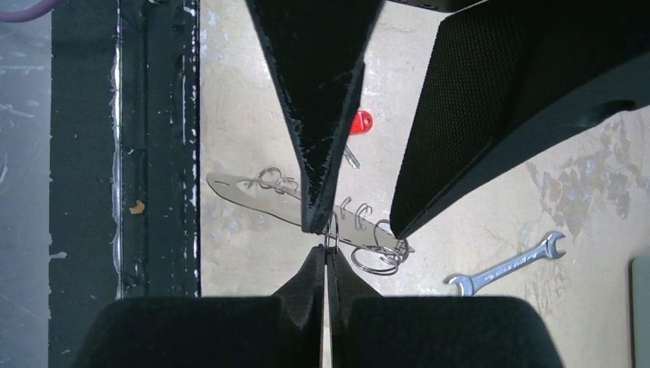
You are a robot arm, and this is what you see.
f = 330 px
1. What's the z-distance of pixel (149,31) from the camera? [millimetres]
Maybe 289 mm.
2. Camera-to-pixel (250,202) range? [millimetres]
It's roughly 311 mm from the lens.
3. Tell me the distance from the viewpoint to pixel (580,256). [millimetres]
Around 409 mm.
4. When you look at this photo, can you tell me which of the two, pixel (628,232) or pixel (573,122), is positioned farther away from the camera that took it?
Pixel (628,232) is further.
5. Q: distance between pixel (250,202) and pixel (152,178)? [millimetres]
Best guess: 86 mm.
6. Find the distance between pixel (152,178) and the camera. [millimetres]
Around 286 mm.
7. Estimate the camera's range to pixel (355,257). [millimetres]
Its depth is about 337 mm.
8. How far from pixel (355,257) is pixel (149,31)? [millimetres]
281 mm or so.
